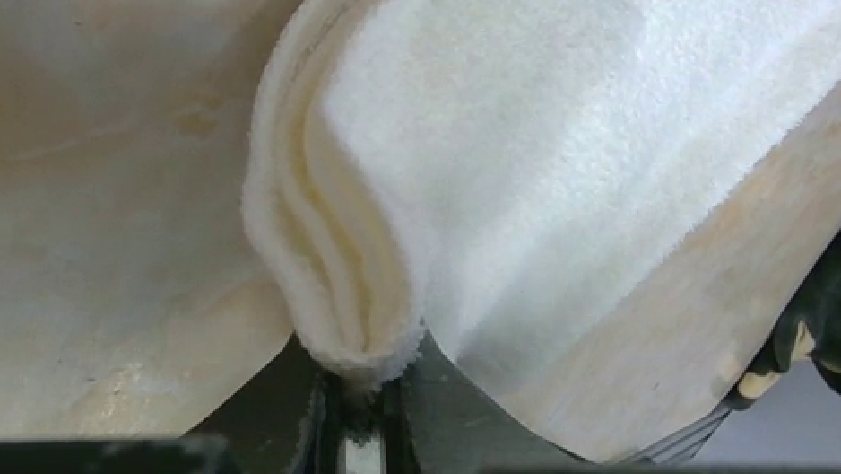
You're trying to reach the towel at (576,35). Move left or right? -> right
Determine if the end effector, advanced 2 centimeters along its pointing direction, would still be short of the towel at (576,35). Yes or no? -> yes
